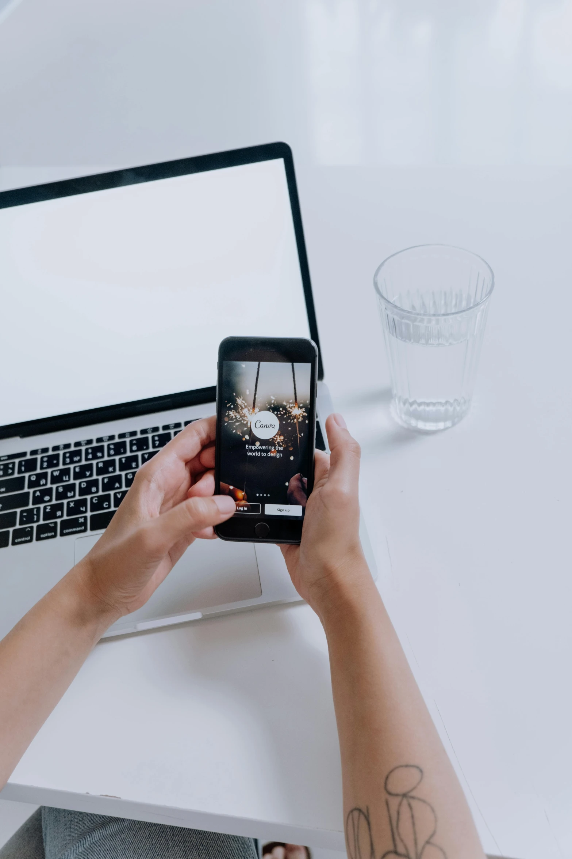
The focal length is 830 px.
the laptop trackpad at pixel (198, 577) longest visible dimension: 12.4 cm
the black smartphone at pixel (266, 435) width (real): 6.6 cm
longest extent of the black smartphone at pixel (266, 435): 13.6 cm
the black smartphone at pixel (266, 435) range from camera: 55.9 cm
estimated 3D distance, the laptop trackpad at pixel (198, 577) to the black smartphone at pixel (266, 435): 10.9 cm
